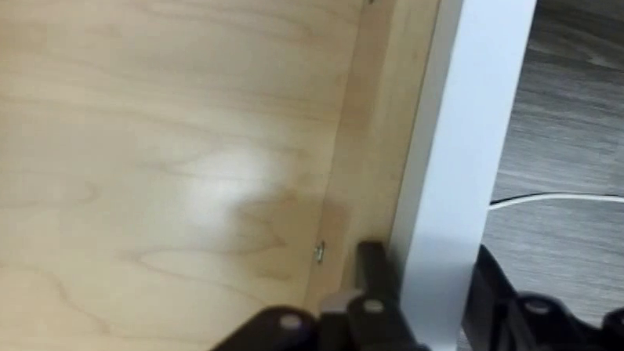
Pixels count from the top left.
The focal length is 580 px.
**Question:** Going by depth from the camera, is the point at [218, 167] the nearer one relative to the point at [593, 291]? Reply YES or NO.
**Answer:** YES.

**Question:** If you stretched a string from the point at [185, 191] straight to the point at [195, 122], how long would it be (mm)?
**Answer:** Close to 27 millimeters.

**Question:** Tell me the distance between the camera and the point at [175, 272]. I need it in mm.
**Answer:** That's 230 millimeters.

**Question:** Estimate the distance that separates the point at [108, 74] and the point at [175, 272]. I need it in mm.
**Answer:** Roughly 80 millimeters.

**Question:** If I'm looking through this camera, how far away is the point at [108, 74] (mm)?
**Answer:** Roughly 217 millimeters.

